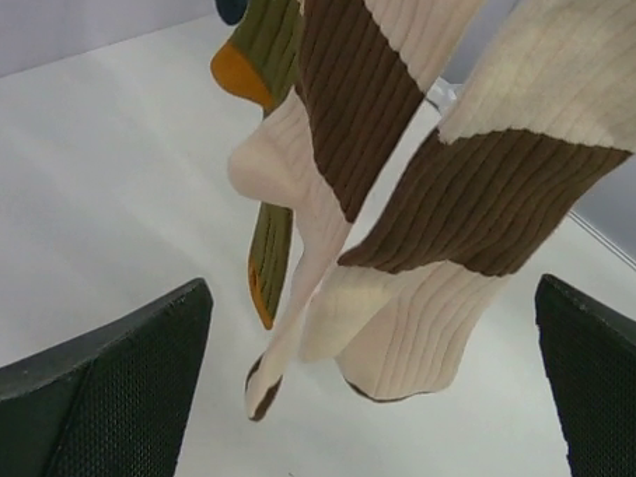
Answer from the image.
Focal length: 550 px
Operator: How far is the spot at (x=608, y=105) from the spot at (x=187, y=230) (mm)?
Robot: around 408 millimeters
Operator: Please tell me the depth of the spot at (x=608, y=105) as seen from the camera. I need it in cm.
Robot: around 12.0 centimeters
